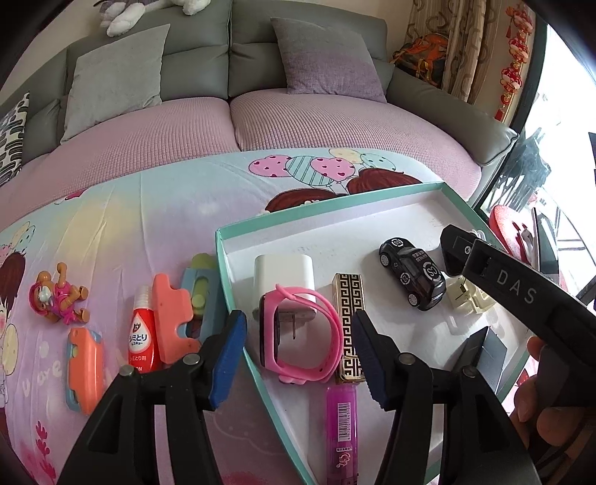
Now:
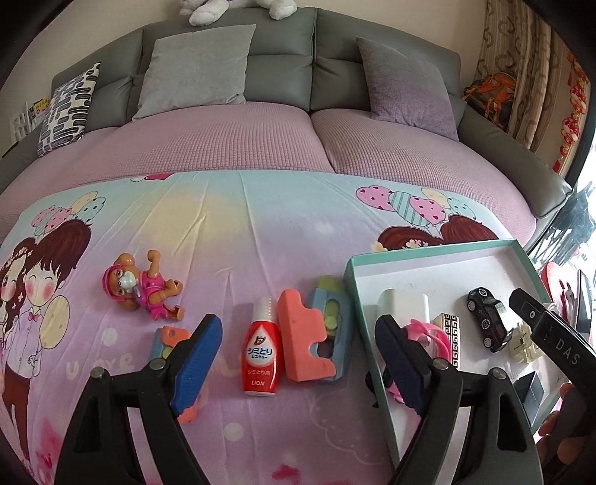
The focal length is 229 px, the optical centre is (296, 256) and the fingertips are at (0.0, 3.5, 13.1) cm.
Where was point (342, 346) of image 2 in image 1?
[209, 323]
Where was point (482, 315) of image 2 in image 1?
[399, 268]
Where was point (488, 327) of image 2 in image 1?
[408, 282]
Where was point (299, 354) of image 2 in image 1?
[165, 336]
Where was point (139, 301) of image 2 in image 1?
[53, 310]
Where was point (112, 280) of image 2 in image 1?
[35, 297]
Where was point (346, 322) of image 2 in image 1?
[214, 298]
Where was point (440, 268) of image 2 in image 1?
[342, 225]
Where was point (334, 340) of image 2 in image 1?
[202, 318]
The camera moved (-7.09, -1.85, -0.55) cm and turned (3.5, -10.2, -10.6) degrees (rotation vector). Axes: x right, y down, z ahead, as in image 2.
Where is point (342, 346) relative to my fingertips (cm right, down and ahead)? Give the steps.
Same point in image 1: (209, 323)
Lens distortion: too large to triangulate
Depth by eye ~ 14.8 cm
Right of the camera ~ 3.1 cm
Down from the camera ~ 6.2 cm
From the fingertips = (right, down, depth) - fingertips = (3.1, 6.2, 14.8) - (0.0, 3.5, 13.1) = (3.1, 2.7, 1.7) cm
Between the fingers? no
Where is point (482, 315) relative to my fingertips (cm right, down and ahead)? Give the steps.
Same point in image 1: (399, 268)
Lens distortion: too large to triangulate
Depth by eye ~ 16.4 cm
Right of the camera ~ 18.2 cm
Down from the camera ~ 5.7 cm
From the fingertips = (right, down, depth) - fingertips = (18.2, 5.7, 16.4) - (0.0, 3.5, 13.1) = (18.2, 2.2, 3.3) cm
Between the fingers? no
